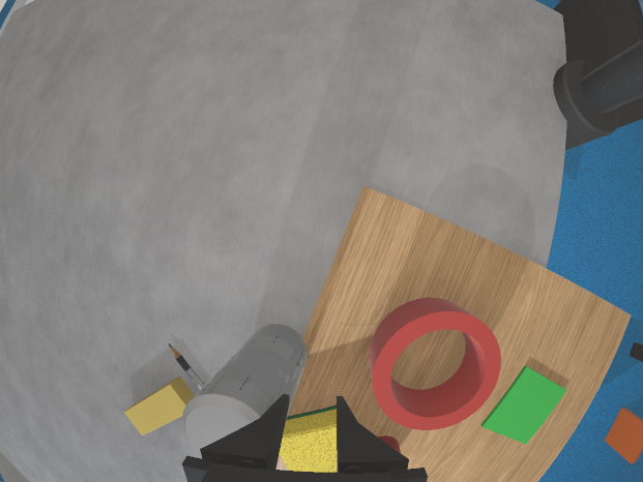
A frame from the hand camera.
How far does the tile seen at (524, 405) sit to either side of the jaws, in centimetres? It comes to 21 centimetres to the right.
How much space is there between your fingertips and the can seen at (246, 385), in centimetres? The fingertips are 4 centimetres from the can seen at (246, 385).
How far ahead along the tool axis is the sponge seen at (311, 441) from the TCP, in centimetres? Looks like 8 centimetres.
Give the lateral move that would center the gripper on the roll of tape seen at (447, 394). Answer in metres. Something like 0.11 metres to the right.
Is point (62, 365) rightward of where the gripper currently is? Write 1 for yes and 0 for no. 0
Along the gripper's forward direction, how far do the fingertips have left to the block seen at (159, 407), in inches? Approx. 4 inches.
